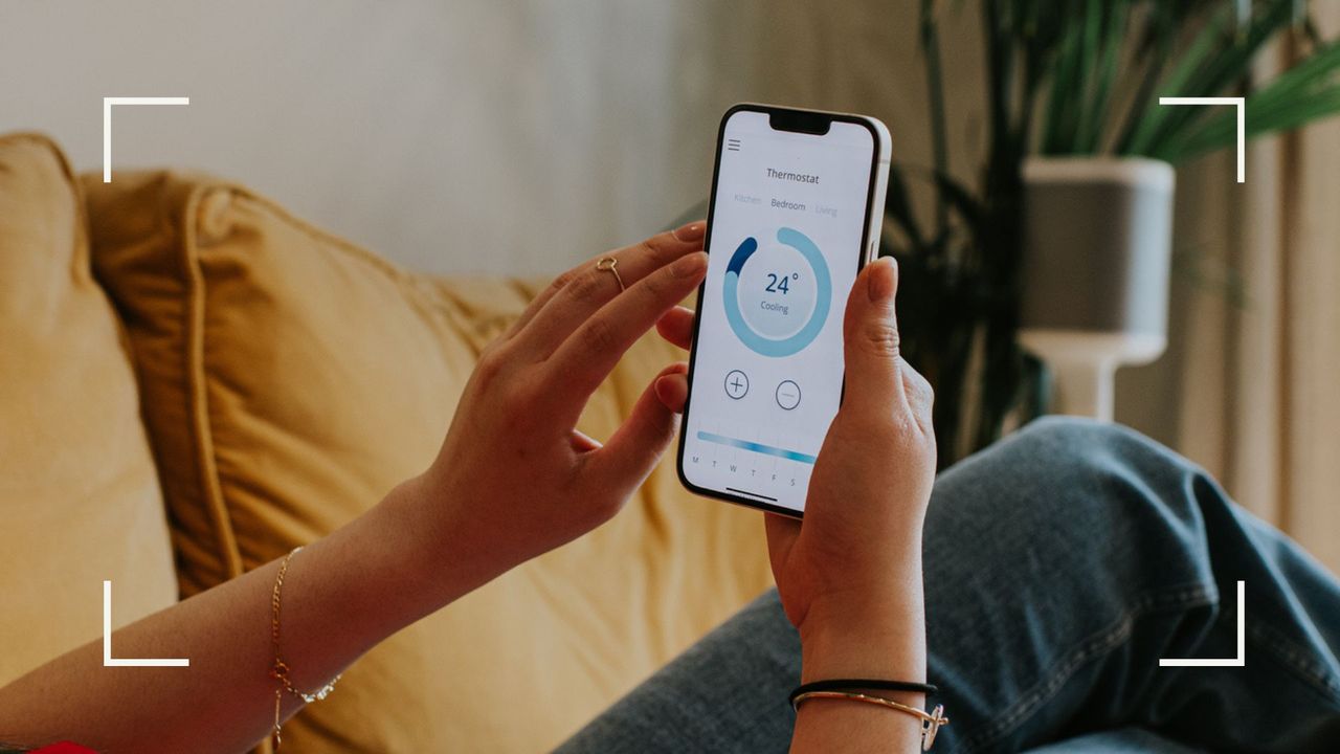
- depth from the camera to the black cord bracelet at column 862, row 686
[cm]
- roughly 57.8 centimeters
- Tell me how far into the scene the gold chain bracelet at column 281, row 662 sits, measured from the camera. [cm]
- roughly 66.9 centimeters
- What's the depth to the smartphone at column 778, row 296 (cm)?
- roughly 67.8 centimeters
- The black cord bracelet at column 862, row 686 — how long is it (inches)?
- roughly 1.9 inches
